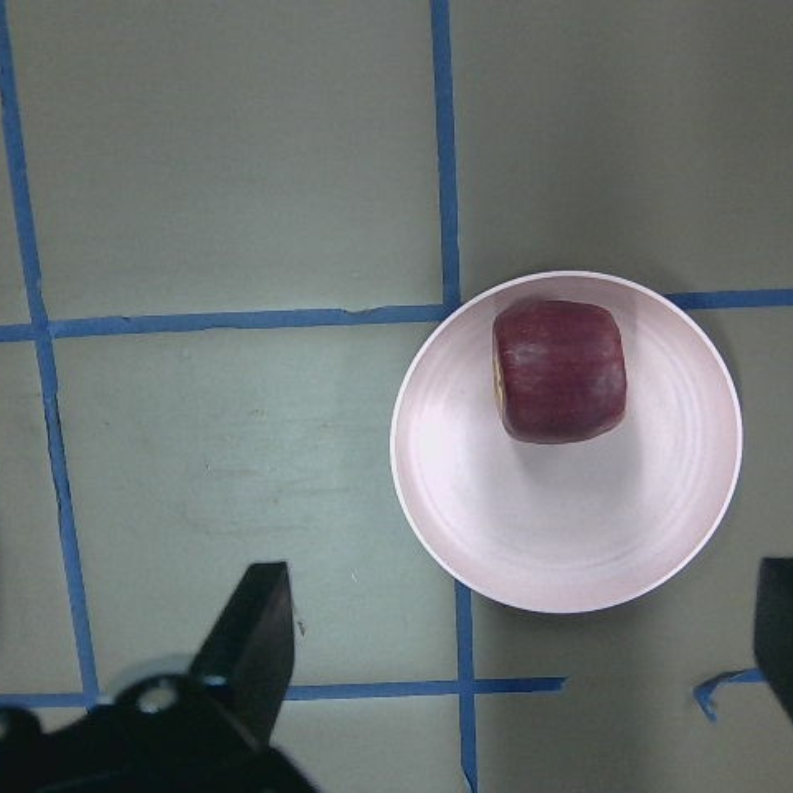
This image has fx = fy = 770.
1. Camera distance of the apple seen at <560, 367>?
381 millimetres
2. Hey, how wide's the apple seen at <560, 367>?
66 millimetres
